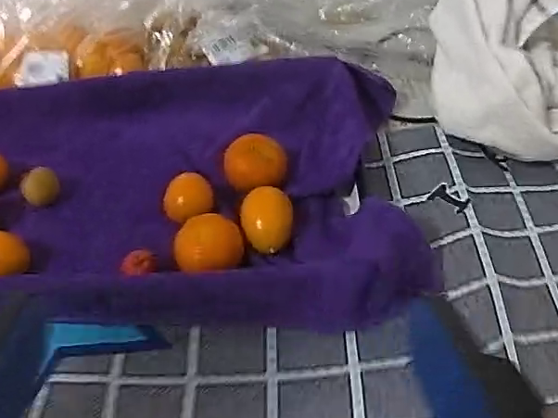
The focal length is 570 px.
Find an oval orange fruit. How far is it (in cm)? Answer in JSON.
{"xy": [209, 240], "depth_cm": 32.1}
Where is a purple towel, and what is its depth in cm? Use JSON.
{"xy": [116, 140], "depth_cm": 44.9}
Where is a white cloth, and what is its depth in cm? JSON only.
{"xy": [518, 82], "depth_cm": 34.0}
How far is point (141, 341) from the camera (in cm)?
30.8
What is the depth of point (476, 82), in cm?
36.1
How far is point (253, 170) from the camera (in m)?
0.36
